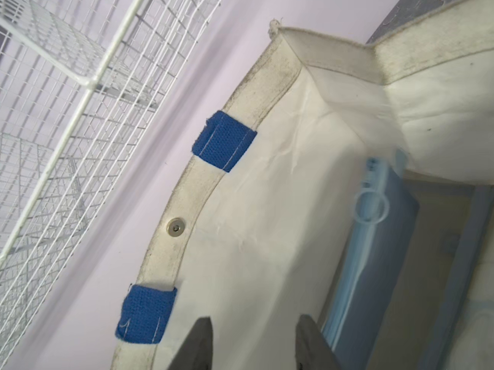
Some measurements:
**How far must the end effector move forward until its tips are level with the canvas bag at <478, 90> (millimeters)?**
68 mm

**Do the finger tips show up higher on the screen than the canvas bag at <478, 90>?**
no

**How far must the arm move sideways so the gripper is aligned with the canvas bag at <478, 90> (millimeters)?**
113 mm to the right

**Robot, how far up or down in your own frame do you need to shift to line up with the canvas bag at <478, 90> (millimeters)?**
71 mm up

